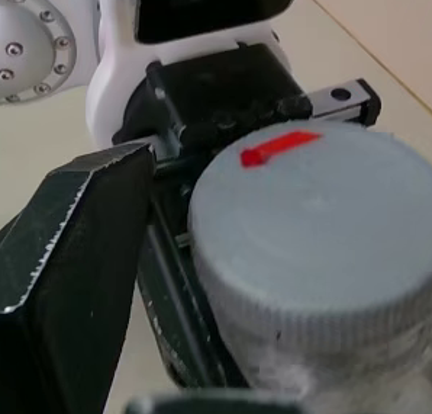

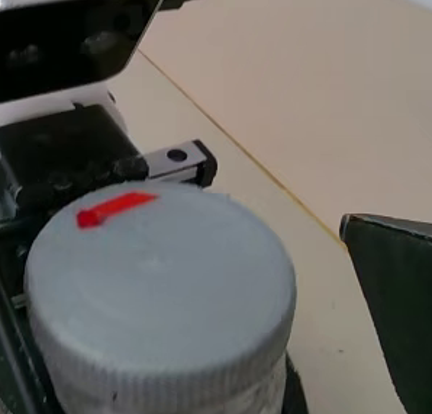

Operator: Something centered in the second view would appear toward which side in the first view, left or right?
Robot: Right
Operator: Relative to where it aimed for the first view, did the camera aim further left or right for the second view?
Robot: Right
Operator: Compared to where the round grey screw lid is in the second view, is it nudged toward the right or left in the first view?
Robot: Right
